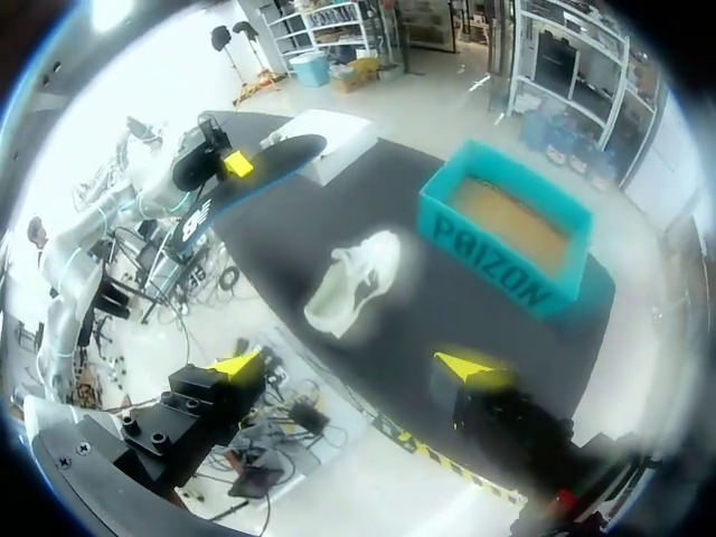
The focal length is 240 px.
the point at column 378, row 178/the sneaker seen at column 351, row 282 closer to camera: sneaker seen at column 351, row 282
the point at column 443, row 83/the point at column 262, row 94 closer to camera: point at column 443, row 83
the point at column 357, row 189/the point at column 451, row 314 closer to camera: point at column 451, row 314
